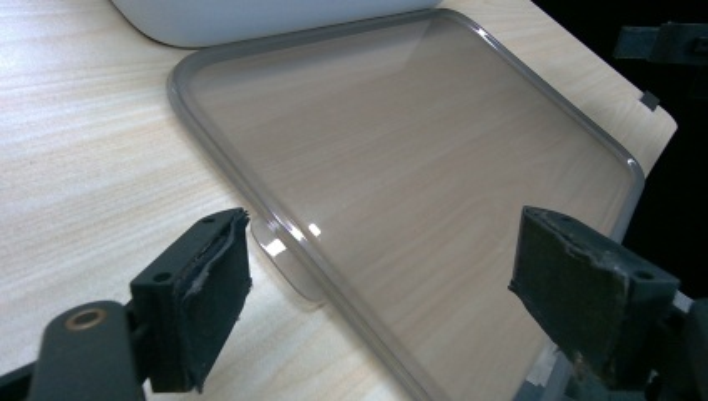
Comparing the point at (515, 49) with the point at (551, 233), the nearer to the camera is the point at (551, 233).
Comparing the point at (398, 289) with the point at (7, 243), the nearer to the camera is the point at (7, 243).
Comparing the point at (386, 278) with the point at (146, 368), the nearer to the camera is the point at (146, 368).
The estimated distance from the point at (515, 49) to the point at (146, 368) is 17.0 inches.
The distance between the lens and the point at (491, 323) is 6.9 inches.
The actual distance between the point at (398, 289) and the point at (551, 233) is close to 3.7 inches.
